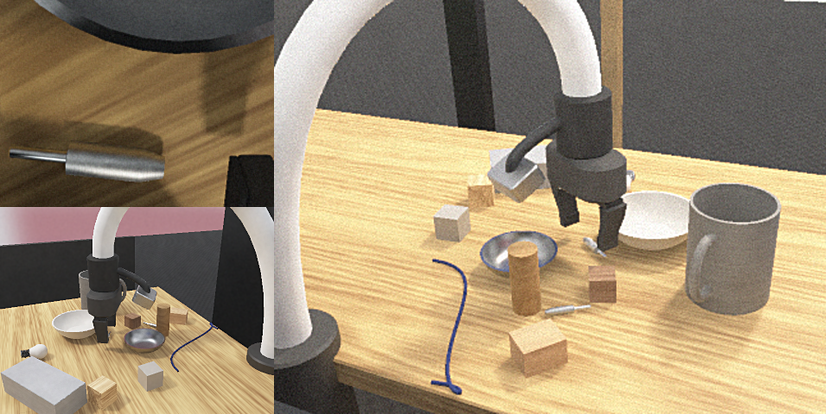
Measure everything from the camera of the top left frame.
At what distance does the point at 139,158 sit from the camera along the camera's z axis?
12.3 centimetres

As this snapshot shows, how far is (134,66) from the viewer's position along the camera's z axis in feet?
0.38

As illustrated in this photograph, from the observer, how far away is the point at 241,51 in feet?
0.37

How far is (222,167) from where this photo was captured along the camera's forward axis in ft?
0.43

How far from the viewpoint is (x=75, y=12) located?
83 mm

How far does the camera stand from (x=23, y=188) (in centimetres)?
14.1

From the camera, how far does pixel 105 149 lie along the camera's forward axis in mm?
124

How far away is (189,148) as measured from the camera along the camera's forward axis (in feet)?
0.42
